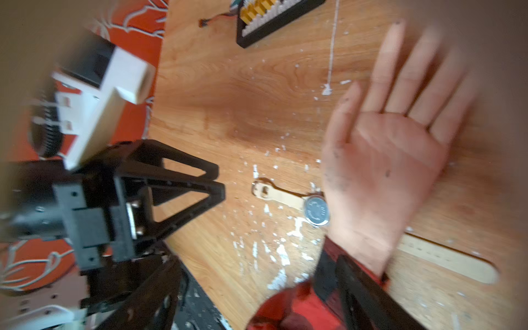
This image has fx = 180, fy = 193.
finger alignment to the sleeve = 2 inches to the right, 3 inches down
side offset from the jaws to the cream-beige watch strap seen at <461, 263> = 6 inches to the right
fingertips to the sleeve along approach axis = 1 inch
